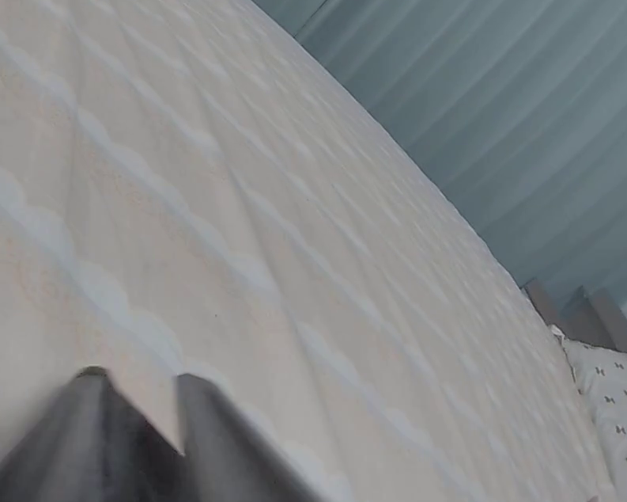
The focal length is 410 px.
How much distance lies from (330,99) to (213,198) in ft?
1.880

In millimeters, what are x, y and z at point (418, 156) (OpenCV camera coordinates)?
(361, -300, 1419)

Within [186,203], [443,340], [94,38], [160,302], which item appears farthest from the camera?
[443,340]

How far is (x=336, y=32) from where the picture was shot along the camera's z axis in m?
1.225

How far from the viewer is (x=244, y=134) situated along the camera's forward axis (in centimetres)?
32.9

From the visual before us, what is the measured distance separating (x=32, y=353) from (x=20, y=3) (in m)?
0.235

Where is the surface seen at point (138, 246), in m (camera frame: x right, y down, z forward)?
(-0.073, 0.000, 0.166)

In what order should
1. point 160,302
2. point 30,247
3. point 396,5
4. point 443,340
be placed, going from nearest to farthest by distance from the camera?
point 30,247, point 160,302, point 443,340, point 396,5

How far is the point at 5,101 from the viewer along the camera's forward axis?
0.140 m

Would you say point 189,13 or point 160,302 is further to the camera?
point 189,13

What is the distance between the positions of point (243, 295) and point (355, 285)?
13.6cm

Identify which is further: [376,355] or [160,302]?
[376,355]

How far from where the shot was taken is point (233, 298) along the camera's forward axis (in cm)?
20.0

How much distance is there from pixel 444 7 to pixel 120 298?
1355 mm

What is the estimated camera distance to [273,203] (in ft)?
0.972

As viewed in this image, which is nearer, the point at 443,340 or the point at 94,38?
the point at 94,38

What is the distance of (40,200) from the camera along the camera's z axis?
0.438 ft

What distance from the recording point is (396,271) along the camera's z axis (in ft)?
1.413

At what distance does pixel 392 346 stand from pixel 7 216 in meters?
0.274

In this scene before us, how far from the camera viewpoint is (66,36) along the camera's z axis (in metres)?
0.208

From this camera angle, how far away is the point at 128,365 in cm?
13.3

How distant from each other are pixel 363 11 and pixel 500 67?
46.5 centimetres

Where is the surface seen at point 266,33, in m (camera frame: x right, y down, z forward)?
(-0.067, -0.408, 0.724)
